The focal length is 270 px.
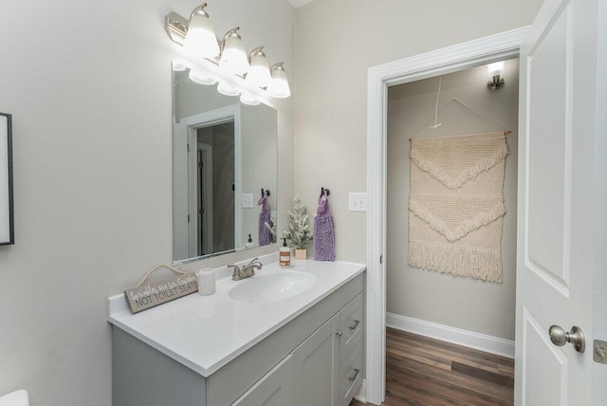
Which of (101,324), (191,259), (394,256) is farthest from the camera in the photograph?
(394,256)

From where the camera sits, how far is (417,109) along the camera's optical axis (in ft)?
8.07

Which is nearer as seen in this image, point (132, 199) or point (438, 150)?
point (132, 199)

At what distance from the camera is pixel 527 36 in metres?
1.16

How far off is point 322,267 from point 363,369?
70 cm

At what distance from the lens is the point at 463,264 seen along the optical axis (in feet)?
7.47

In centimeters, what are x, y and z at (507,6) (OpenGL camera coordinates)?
(98, 95, -131)

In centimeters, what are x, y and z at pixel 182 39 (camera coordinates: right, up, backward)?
(-54, 73, -121)

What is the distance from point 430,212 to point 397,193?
0.33 metres

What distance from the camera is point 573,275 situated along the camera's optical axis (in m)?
0.73

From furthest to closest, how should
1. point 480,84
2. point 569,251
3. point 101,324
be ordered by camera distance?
point 480,84 > point 101,324 > point 569,251

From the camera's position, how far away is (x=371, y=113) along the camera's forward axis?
1648 millimetres

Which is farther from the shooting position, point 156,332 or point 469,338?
point 469,338

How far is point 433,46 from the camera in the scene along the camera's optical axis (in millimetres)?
1496

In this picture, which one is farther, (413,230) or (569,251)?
(413,230)

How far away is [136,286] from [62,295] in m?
0.23

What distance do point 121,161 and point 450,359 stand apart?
252 centimetres

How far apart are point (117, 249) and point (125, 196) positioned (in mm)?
201

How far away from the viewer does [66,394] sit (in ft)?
2.92

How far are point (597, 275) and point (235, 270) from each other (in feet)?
4.22

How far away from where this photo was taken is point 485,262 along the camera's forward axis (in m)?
2.20

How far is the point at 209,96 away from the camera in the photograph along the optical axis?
136 cm

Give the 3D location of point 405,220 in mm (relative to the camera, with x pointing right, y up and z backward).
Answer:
(943, -162, -2527)
